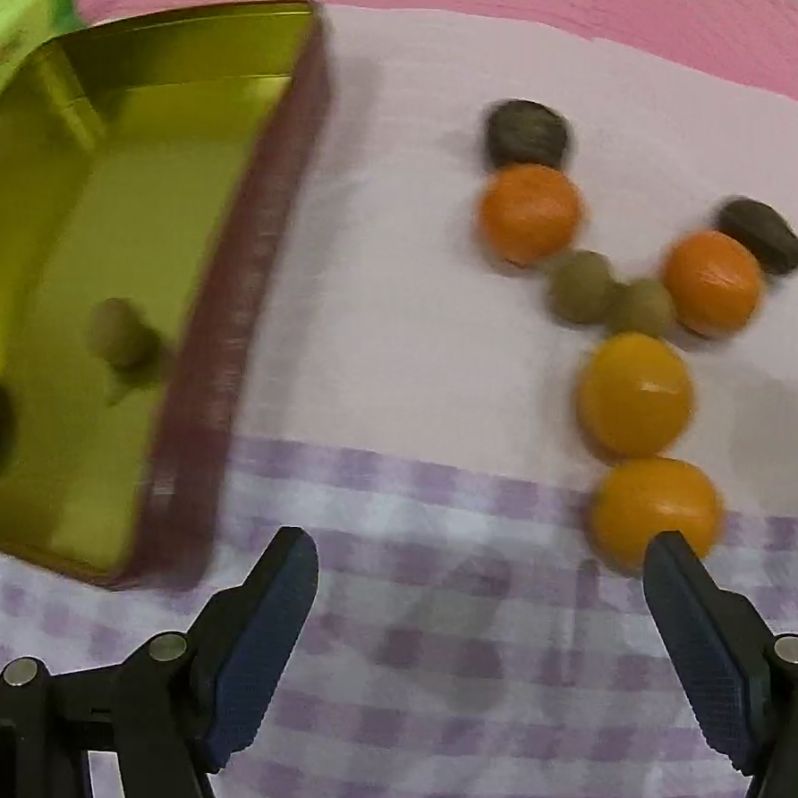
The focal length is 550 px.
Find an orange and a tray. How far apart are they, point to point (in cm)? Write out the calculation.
Orange: at (532, 211), depth: about 18.3 cm
Tray: at (140, 158), depth: about 21.0 cm
Gap in the image plane: about 18.7 cm
Depth gap = 21.0 - 18.3 = 2.7 cm
Straight-line distance = sqrt(gap in the image plane^2 + depth gap^2) = sqrt(18.7^2 + 2.7^2) = 18.9 cm
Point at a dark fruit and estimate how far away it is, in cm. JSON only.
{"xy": [746, 219], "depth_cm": 19.3}
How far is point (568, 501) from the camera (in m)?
0.18
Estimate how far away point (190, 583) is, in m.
0.15
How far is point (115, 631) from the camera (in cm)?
14.9
